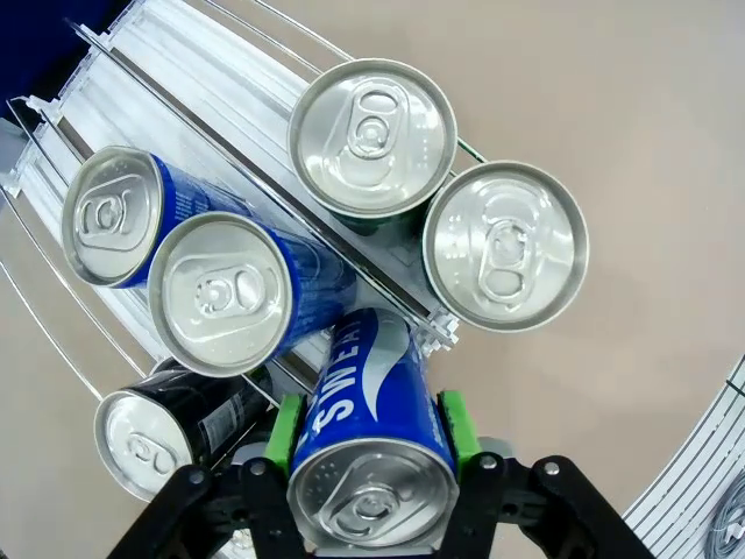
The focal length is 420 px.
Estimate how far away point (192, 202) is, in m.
0.142
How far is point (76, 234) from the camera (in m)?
0.129
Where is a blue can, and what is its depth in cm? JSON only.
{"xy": [370, 466], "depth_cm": 10.0}
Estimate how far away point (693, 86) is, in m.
0.249
